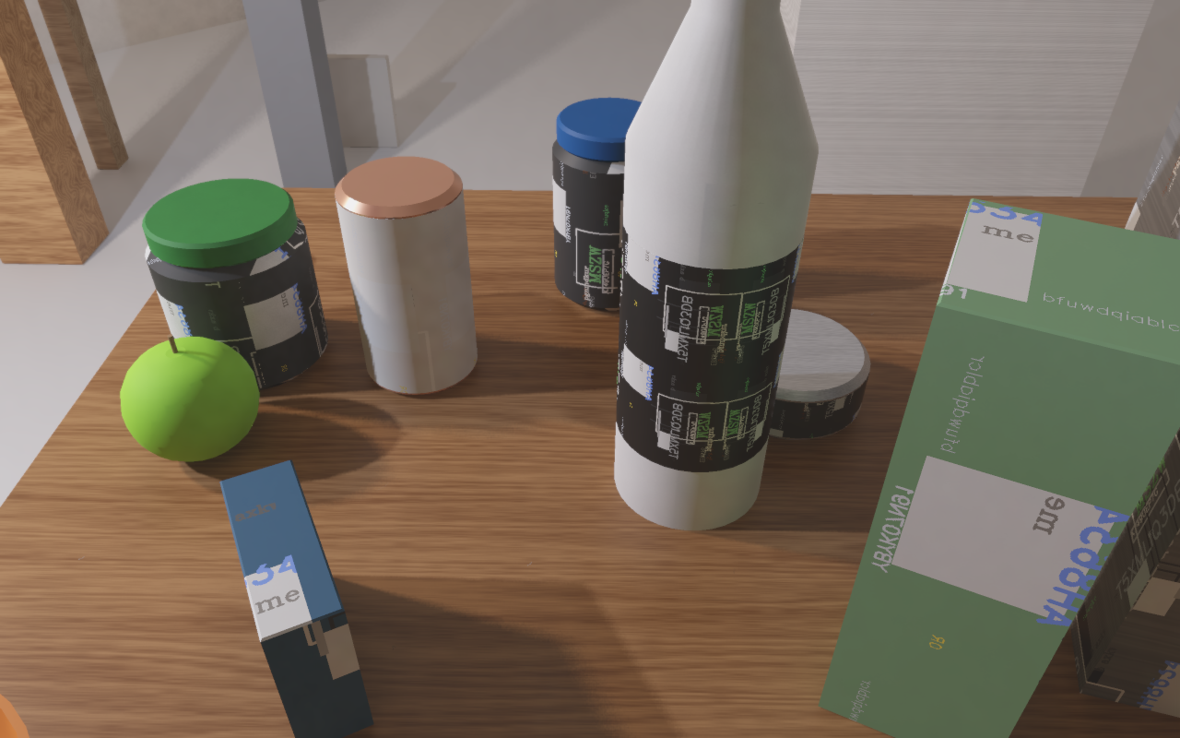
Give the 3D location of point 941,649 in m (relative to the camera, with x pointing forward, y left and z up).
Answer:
(0.318, -0.124, -0.099)

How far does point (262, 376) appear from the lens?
512mm

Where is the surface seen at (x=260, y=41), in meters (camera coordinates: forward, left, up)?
(2.155, 0.791, 0.784)

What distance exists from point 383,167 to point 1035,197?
528 mm

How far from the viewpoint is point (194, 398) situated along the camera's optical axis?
1.444 feet

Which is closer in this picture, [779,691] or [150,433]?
[779,691]

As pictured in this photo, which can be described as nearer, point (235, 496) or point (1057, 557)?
point (1057, 557)

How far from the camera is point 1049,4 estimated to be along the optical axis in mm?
1497

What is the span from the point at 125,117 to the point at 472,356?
108.85 inches

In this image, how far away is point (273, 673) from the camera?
0.315 metres

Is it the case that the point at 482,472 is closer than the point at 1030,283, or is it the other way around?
the point at 1030,283

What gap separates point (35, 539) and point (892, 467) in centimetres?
39.7

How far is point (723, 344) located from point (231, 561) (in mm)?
251

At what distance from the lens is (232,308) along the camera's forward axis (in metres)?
0.481

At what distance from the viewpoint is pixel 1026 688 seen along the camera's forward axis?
31.0cm

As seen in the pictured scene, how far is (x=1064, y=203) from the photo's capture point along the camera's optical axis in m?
0.715

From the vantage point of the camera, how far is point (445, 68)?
124.31 inches
